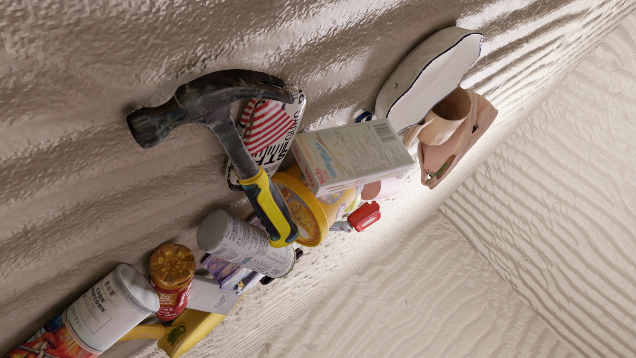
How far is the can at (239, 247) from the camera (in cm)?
63.1
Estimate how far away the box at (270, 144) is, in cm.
49.6
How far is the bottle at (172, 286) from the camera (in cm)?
63.5
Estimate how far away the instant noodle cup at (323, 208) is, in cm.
65.5
